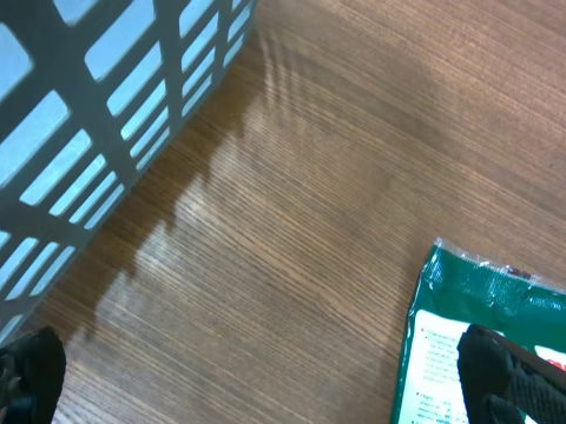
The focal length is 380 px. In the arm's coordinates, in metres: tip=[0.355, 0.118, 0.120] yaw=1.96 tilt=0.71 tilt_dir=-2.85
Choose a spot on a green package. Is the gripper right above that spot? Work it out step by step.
Green package: pixel (563, 324)
Where the gripper would land: (242, 327)
Error right in the picture: about 0.201 m
Error up in the picture: about 0.002 m
Picture right, in the arm's axes = (cos(yaw), sin(yaw)) = (cos(1.96), sin(1.96)) = (-0.379, 0.925)
Picture up, in the arm's axes = (-sin(yaw), cos(yaw)) = (-0.925, -0.379)
Move = error right * picture right + error up * picture up = 0.201 * (-0.379, 0.925) + 0.002 * (-0.925, -0.379) = (-0.078, 0.185) m
Goal = tip + move = (0.355, 0.118) + (-0.078, 0.185) = (0.277, 0.303) m
Length of the move = sqrt((-0.078)^2 + 0.185^2) = 0.201 m
Lined up (within 0.02 m)? 0.201 >= 0.02, so no
